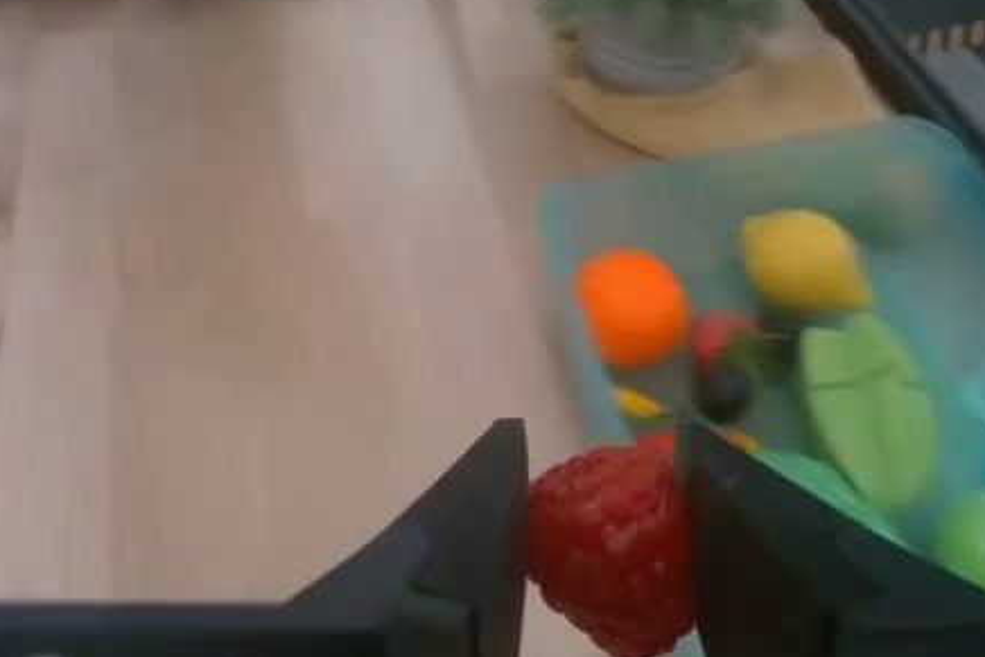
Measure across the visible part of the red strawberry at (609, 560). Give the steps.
Real size ≈ 2.7 cm
Opposite edges: (609, 448), (609, 653)
Size in pixels = 653 − 448 = 205 px
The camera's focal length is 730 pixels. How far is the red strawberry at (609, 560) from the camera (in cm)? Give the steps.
Depth = focal length × real size / size in pixels = 730 × 2.7 / 205 = 9.6 cm
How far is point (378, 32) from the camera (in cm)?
45.9
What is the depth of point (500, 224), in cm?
37.5
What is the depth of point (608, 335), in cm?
30.3
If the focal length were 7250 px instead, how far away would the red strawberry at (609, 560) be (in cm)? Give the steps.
Depth = focal length × real size / size in pixels = 7250 × 2.7 / 205 = 95.5 cm
